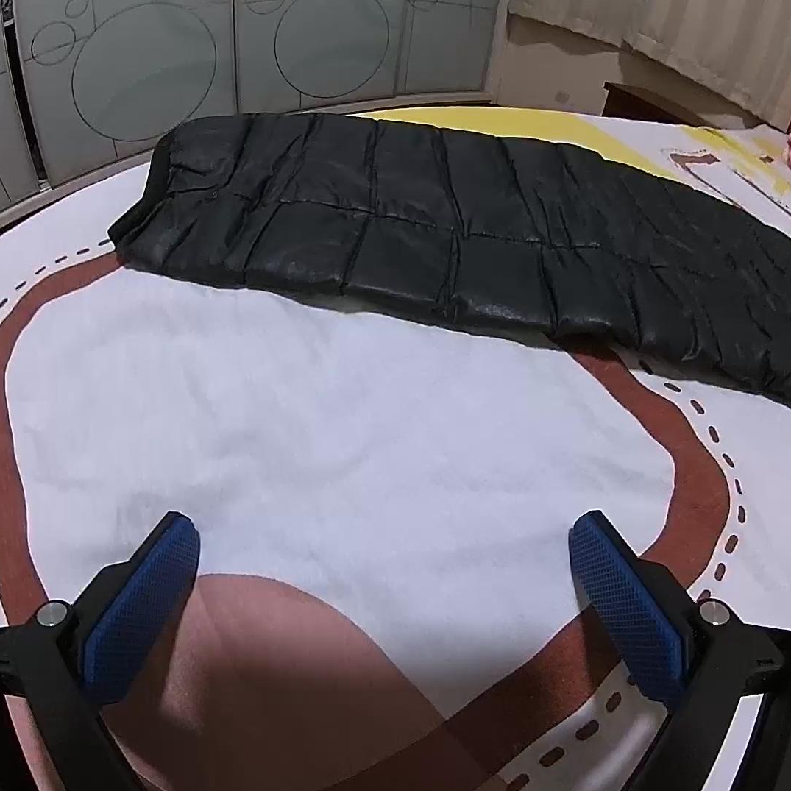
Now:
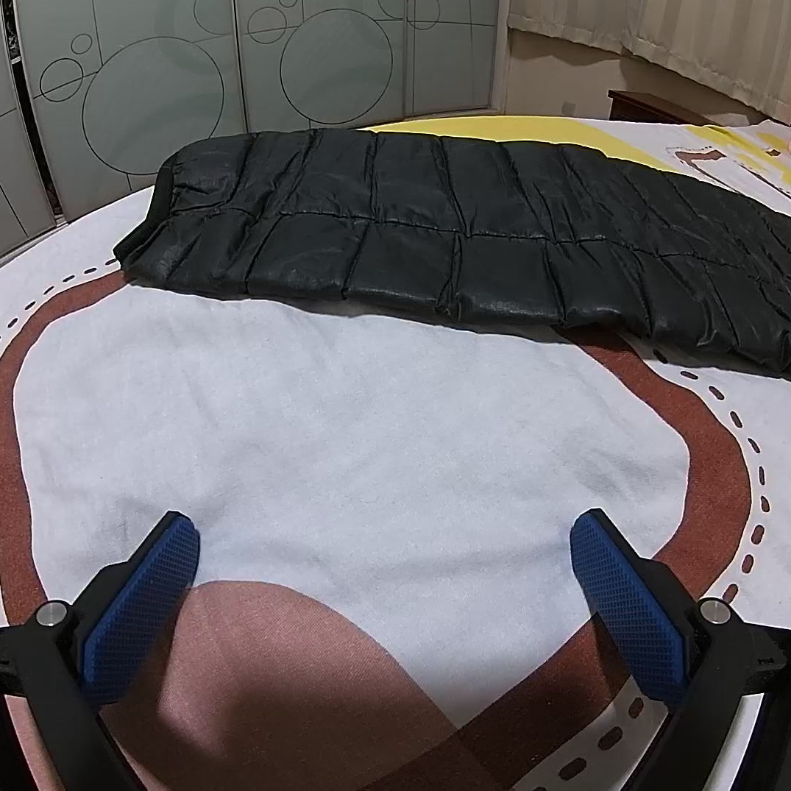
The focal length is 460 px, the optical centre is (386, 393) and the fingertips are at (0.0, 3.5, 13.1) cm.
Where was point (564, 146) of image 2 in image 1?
[562, 145]
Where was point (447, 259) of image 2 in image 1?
[444, 259]
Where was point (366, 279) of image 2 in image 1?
[365, 276]
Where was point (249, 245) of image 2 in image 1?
[248, 232]
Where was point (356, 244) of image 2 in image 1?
[355, 238]
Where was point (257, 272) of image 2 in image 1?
[255, 262]
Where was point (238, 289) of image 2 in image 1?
[236, 278]
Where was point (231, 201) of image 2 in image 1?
[229, 184]
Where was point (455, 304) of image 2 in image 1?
[452, 306]
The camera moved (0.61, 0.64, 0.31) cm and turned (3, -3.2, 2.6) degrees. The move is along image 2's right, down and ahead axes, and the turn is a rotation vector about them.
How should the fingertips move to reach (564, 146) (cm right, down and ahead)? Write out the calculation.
Same point in image 1: (562, 145)
Lens distortion: large, but it has little effect on this depth
Without the rotation = (562, 145) rotated by (-3, 3.2, -2.6) degrees = (576, 162)
Disparity in y = 162 - 146 = 16 px
Pixels from centre = 162 - 393 = -231 px
Depth = (focal length · move down - pixels from centre · move ahead) / disparity = (460 · 0.64 - (-231) · 0.31) / 16 = (294.4 - (-71.61)) / 16 = 366.01 / 16 = 22.9 cm
Right of the camera ≈ 10.6 cm
Down from the camera ≈ -14.7 cm
From the fingertips = (right, down, depth) - fingertips = (10.6, -14.7, 22.9) - (0.0, 3.5, 13.1) = (10.6, -18.2, 9.8) cm
If I closed now, would that point be between the fingertips? no
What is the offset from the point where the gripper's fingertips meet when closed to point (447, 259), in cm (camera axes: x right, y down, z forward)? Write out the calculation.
Same point in image 1: (444, 259)
Lens distortion: small
Without the rotation = (444, 259) rotated by (-3, 3.2, -2.6) degrees = (464, 281)
Disparity in y = 281 - 259 = 22 px
Pixels from centre = 281 - 393 = -112 px
Depth = (focal length · move down - pixels from centre · move ahead) / disparity = (460 · 0.64 - (-112) · 0.31) / 22 = (294.4 - (-34.72)) / 22 = 329.12 / 22 = 15.0 cm
Right of the camera ≈ 2.1 cm
Down from the camera ≈ -4.5 cm
From the fingertips = (right, down, depth) - fingertips = (2.1, -4.5, 15.0) - (0.0, 3.5, 13.1) = (2.1, -8.0, 1.9) cm
If I closed now, would that point be between the fingertips? no
